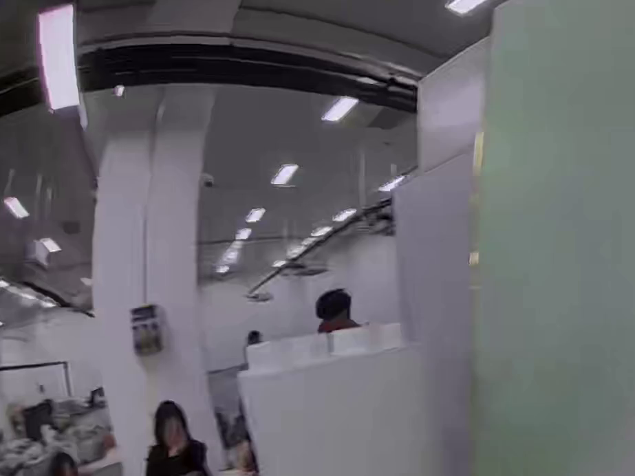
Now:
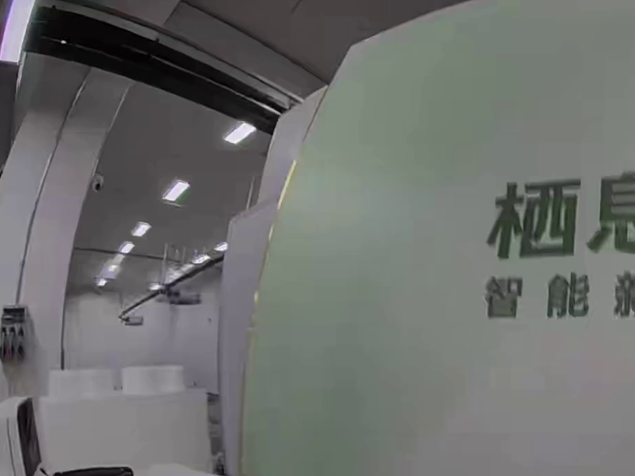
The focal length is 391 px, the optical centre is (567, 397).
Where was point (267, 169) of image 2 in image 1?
[424, 136]
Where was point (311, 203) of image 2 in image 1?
[519, 162]
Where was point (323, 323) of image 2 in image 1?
[567, 275]
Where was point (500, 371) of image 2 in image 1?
out of view
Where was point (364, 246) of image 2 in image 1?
[601, 201]
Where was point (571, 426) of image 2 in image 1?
out of view
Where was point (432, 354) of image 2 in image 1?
out of view
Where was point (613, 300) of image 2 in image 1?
out of view
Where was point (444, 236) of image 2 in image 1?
out of view
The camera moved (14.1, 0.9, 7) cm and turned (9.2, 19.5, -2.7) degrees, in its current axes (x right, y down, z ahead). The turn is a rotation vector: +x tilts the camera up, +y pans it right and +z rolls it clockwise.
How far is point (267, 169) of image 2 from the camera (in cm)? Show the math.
In image 1: (424, 136)
Lens distortion: too large to triangulate
Estimated depth ≈ 67.9 cm
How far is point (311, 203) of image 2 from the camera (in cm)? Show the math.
In image 1: (519, 162)
Lens distortion: too large to triangulate
Estimated depth ≈ 46.0 cm
